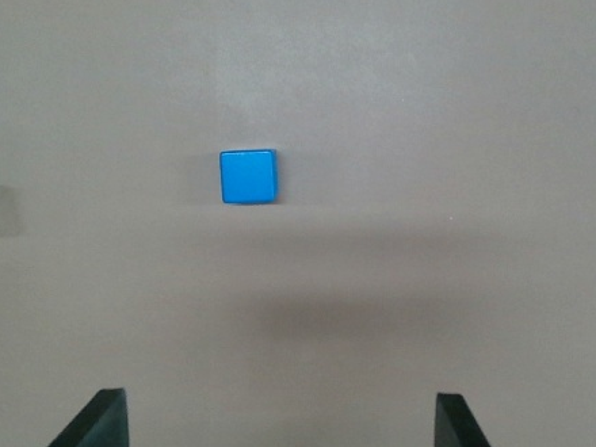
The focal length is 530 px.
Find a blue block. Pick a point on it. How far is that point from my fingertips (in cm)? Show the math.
Where the fingertips would meet: pixel (286, 404), depth ≈ 16.4 cm
Blue block: pixel (249, 171), depth ≈ 50.3 cm
Ahead = object depth - fingertip depth = 50.3 - 16.4 = 33.9 cm
Right of the fingertips ≈ -5.7 cm
Down from the fingertips ≈ -10.0 cm
Distance = √(ahead² + right² + down²) = √(33.9² + (-5.7)² + (-10.0)²) = 35.8 cm
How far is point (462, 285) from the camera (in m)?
0.564
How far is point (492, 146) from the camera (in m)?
0.543
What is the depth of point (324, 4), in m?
0.523
